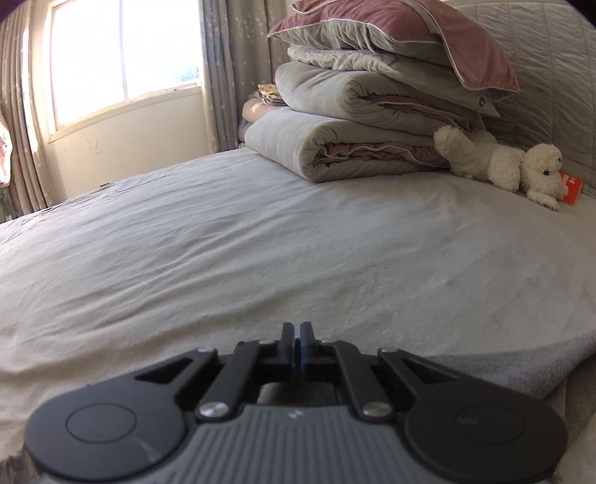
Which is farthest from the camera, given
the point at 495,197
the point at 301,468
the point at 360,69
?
the point at 360,69

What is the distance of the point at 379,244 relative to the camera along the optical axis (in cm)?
30.2

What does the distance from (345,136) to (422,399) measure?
54.3 centimetres

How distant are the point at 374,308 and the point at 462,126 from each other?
0.663 metres

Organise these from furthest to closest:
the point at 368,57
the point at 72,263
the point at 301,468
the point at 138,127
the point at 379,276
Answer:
the point at 138,127 > the point at 368,57 > the point at 72,263 > the point at 379,276 > the point at 301,468

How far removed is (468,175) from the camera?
1.645 ft

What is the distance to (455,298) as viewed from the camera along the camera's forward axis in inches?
8.45

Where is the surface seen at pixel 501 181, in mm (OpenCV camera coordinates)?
(397, -157, 415)

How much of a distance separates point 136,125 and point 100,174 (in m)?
0.482

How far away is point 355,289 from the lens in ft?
0.791

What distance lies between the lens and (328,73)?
627 mm

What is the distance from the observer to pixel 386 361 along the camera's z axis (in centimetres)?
8.6

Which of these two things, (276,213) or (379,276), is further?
(276,213)

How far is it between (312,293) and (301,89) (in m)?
0.649

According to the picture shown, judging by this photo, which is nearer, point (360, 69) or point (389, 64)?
point (389, 64)

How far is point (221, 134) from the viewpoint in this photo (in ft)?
6.178

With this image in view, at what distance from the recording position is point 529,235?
286 millimetres

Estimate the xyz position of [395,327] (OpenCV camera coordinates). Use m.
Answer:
(0.075, 0.049, 0.198)

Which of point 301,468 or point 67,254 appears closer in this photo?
point 301,468

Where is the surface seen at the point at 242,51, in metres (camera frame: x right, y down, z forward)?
(-0.415, -1.650, 1.683)

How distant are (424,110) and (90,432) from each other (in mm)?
688

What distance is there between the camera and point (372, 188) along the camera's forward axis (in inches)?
18.74

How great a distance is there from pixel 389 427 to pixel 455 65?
0.546m
